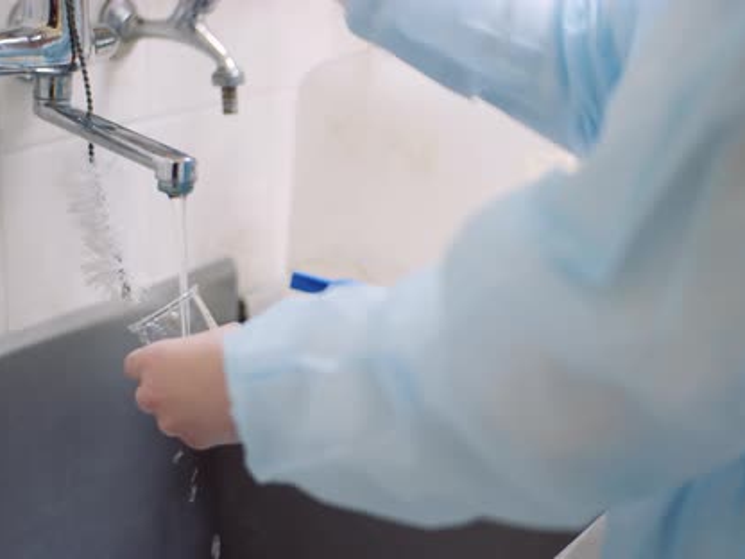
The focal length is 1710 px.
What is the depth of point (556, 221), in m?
0.974
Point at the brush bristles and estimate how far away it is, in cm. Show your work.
Location: (101, 240)
Endpoints: (83, 172), (119, 300)
Apparent size = √((119 − 83)² + (300 − 172)²) = 133 px
Physical size ≈ 11.2 cm
Depth = focal length × physical size / apparent size = 1710 × 11.2 / 133 = 144.0 cm
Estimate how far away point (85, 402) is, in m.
1.465
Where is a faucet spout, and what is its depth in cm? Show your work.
Location: (113, 137)
Endpoints: (34, 88), (194, 185)
Apparent size = √((194 − 34)² + (185 − 88)²) = 187 px
Physical size ≈ 14.4 cm
Depth = focal length × physical size / apparent size = 1710 × 14.4 / 187 = 131.7 cm
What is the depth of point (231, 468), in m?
1.566
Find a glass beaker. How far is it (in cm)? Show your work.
Location: (172, 319)
Endpoints: (135, 334), (208, 309)
Apparent size = √((208 − 135)² + (334 − 309)²) = 77 px
Physical size ≈ 6.4 cm
Depth = focal length × physical size / apparent size = 1710 × 6.4 / 77 = 142.1 cm
